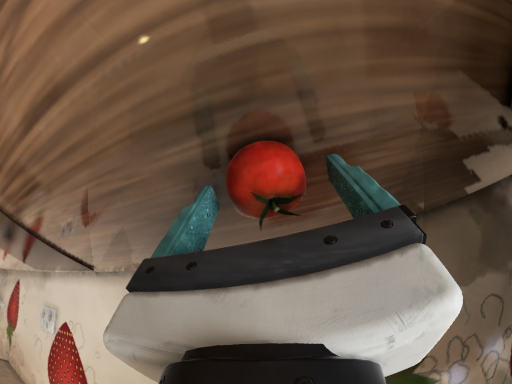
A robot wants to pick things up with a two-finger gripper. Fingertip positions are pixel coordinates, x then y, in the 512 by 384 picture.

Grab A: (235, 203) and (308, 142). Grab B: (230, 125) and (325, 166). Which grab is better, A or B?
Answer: A

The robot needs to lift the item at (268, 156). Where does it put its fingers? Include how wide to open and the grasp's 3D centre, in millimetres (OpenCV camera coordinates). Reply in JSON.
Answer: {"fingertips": [[213, 184], [315, 167]], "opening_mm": 84, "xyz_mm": [7, -13, 170]}

